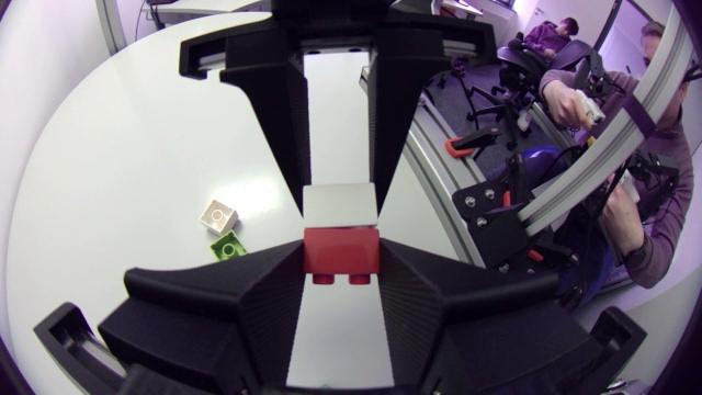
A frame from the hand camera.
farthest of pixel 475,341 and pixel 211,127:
pixel 211,127
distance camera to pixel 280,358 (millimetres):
61
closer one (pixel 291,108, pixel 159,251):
pixel 291,108
